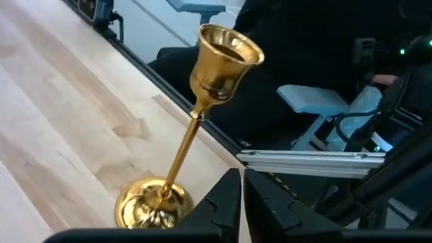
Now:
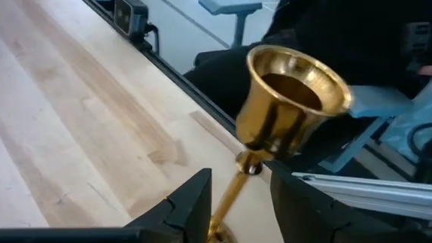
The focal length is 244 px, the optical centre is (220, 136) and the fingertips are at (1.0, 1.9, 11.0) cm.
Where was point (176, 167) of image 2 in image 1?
[139, 140]
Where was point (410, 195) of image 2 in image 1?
[328, 160]
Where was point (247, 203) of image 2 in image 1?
[200, 171]
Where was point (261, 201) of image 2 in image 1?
[212, 170]
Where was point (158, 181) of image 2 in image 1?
[122, 151]
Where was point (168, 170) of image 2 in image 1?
[132, 143]
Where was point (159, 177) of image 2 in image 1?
[122, 148]
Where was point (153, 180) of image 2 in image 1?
[117, 150]
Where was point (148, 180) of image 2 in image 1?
[112, 150]
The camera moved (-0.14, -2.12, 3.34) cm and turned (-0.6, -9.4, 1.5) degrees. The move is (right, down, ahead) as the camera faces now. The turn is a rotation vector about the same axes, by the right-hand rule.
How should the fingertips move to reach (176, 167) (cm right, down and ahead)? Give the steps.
In image 1: (139, 140)
Lens distortion: small
Corrected for the turn = (139, 140) rotated by (0.6, 9.4, -1.5) degrees = (182, 139)
Disparity in y = 139 - 167 = -28 px
Pixels from centre = 139 - 136 = 3 px
Depth = (focal length * move down - pixels from centre * move ahead) / disparity = (244 * (-2.12) - 3 * 3.34) / (-28) = (-517.28 - 10.02) / (-28) = -527.3 / (-28) = 18.8 cm
Right of the camera = (x - centre x) * depth / focal length = (176 - 220) * 18.8 / 244 = -3.4 cm
Down from the camera = (y - centre y) * depth / focal length = (167 - 136) * 18.8 / 244 = 2.4 cm
Offset = (right, down, depth) - fingertips = (-3.4, 2.4, 18.8) - (1.0, 1.9, 11.0) = (-4.4, 0.5, 7.8) cm
Would closing now pinch that exact spot? no
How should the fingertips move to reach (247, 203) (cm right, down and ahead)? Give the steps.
In image 1: (200, 171)
Lens distortion: small
Corrected for the turn = (200, 171) rotated by (0.6, 9.4, -1.5) degrees = (241, 168)
Disparity in y = 168 - 203 = -35 px
Pixels from centre = 168 - 136 = 32 px
Depth = (focal length * move down - pixels from centre * move ahead) / disparity = (244 * (-2.12) - 32 * 3.34) / (-35) = (-517.28 - 106.88) / (-35) = -624.16 / (-35) = 17.8 cm
Right of the camera = (x - centre x) * depth / focal length = (247 - 220) * 17.8 / 244 = 2.0 cm
Down from the camera = (y - centre y) * depth / focal length = (203 - 136) * 17.8 / 244 = 4.9 cm
Offset = (right, down, depth) - fingertips = (2.0, 4.9, 17.8) - (1.0, 1.9, 11.0) = (1.0, 3.0, 6.8) cm
Would closing now pinch that exact spot? no
